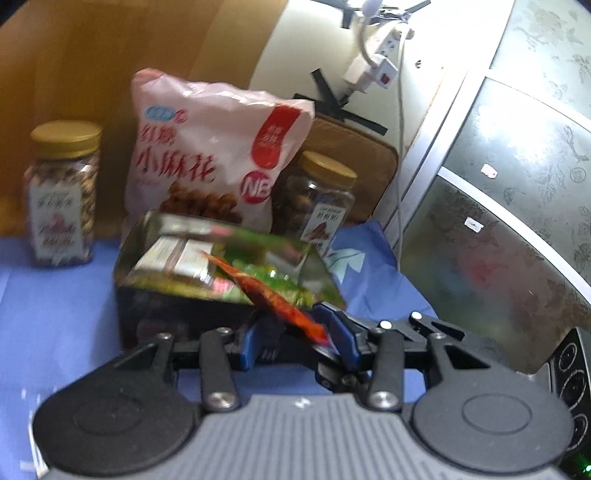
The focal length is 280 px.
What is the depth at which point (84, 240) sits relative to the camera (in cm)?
24.1

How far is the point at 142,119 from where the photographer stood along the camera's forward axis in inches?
9.64

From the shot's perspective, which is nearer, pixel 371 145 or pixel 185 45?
pixel 185 45

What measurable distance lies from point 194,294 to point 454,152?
573 millimetres

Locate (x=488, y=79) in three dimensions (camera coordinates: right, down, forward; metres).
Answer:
(0.411, -0.384, 0.408)

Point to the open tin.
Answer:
[222,273]

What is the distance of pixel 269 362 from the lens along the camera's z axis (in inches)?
10.10

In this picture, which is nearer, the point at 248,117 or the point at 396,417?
the point at 396,417

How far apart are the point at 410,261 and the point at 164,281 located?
21.48 inches

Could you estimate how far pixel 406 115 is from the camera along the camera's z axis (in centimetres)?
50.9

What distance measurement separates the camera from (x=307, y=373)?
0.881 ft

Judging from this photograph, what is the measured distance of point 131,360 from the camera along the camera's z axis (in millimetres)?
74

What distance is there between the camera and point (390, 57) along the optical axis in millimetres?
351

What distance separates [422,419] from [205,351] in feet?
0.22

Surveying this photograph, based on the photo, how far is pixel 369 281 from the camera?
0.45 metres

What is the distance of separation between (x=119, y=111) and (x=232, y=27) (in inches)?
6.96

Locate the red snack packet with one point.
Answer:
[266, 295]

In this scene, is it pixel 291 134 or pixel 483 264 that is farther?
pixel 483 264

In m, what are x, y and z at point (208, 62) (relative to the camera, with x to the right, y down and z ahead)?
(-0.119, -0.242, 0.272)
